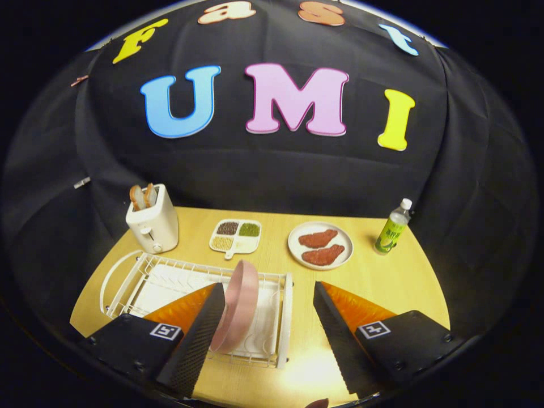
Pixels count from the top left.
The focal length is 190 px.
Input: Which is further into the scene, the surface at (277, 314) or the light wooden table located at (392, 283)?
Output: the light wooden table located at (392, 283)
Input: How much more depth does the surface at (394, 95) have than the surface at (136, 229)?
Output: 0.071 metres
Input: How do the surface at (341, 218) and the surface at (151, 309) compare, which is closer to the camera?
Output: the surface at (151, 309)
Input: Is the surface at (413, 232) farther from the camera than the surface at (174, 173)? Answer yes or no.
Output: yes
